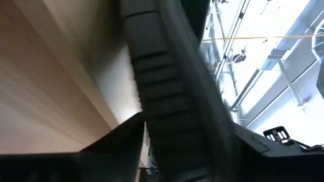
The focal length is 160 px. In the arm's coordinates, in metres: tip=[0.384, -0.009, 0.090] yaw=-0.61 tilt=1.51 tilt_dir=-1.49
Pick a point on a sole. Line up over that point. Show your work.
Sole: pixel (172, 101)
Where the gripper would land: (34, 107)
Error right in the picture ≈ 0.000 m
Error up in the picture ≈ 0.045 m
Picture right, in the arm's axes = (cos(yaw), sin(yaw)) = (cos(-0.61), sin(-0.61)) = (0.820, -0.573)
Picture up, in the arm's axes = (-sin(yaw), cos(yaw)) = (0.573, 0.820)
Move = error right × picture right + error up × picture up = 0.000 × (0.820, -0.573) + 0.045 × (0.573, 0.820) = (0.026, 0.037) m
New position = tip + move = (0.384, -0.009) + (0.026, 0.037) = (0.410, 0.028) m
Distance to move = √(0.026² + 0.037²) = 0.045 m
Lined up to begin with (within 0.02 m)? 0.045 ≥ 0.02, so no
